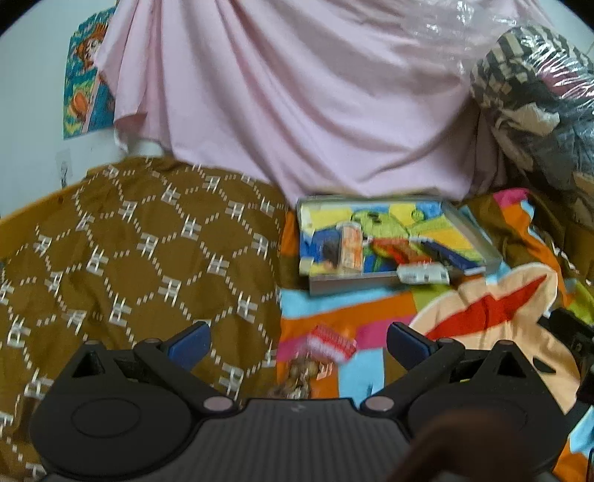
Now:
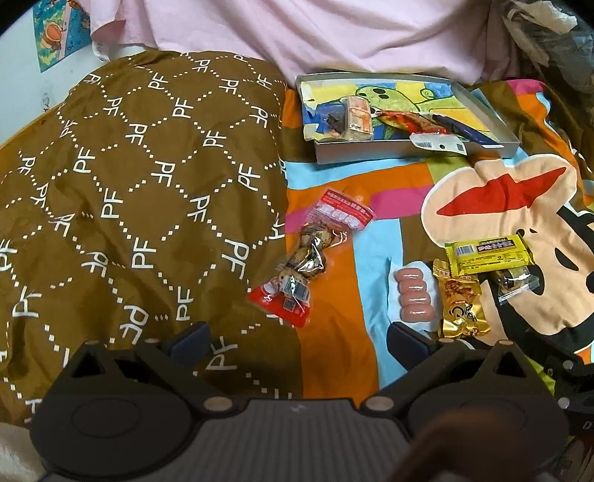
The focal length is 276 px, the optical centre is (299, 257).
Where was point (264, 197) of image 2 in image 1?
[260, 326]
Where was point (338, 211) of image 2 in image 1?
[325, 344]
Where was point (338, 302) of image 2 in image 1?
hidden
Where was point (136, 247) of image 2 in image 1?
hidden
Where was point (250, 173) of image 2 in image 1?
[248, 301]
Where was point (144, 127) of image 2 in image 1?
[155, 239]
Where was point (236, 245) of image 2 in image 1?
[232, 370]
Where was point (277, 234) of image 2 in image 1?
[270, 360]
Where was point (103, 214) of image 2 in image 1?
[112, 317]
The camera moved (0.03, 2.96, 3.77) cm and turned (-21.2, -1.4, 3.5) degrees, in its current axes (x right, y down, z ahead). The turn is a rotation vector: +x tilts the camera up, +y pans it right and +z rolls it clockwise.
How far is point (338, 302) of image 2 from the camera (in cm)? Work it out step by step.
In image 1: hidden, so can't triangulate
Depth by eye ≈ 26.8 cm
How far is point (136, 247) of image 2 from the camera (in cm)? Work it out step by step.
In image 1: hidden, so can't triangulate
Depth by eye ≈ 24.5 cm
